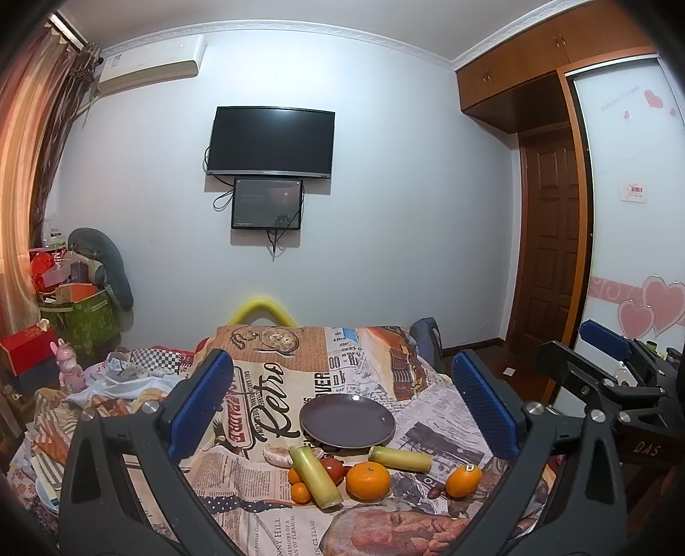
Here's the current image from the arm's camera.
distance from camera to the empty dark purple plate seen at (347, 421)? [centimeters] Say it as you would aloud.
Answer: Forty-nine centimetres.
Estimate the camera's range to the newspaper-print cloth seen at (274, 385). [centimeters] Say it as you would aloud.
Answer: Fifty-nine centimetres.
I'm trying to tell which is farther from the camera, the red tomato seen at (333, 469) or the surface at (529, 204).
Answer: The surface at (529, 204).
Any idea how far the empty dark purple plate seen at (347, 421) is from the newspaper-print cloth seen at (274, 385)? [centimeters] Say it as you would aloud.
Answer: Twenty-one centimetres.
